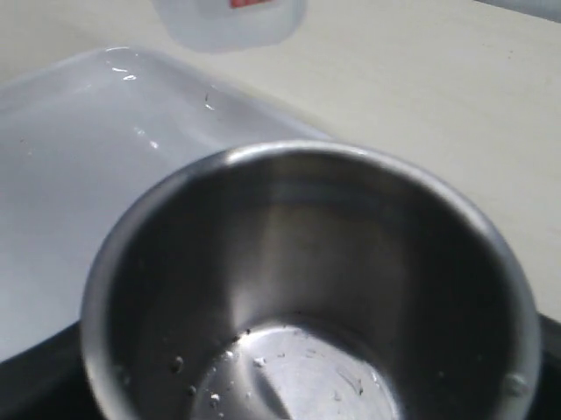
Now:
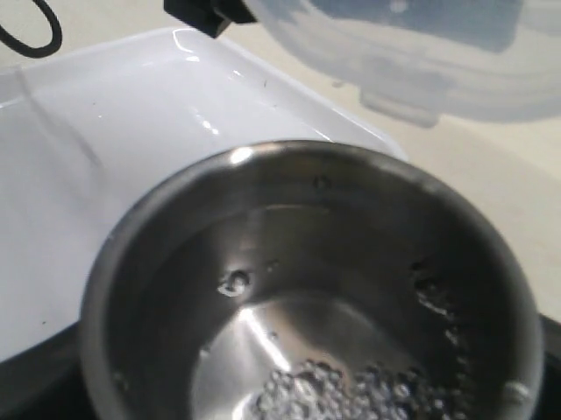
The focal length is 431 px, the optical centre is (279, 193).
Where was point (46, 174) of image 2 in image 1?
out of view
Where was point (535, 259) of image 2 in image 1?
hidden
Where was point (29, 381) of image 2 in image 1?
on the gripper
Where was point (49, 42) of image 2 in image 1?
out of view
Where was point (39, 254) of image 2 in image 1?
out of view
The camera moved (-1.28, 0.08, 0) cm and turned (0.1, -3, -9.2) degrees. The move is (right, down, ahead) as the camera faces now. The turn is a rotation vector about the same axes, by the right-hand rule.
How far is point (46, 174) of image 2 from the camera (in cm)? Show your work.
Same point in image 1: out of view, so can't triangulate
Depth ≈ 19.8 cm
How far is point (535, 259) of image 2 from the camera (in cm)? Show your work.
Same point in image 1: hidden, so can't triangulate
Depth ≈ 18.9 cm
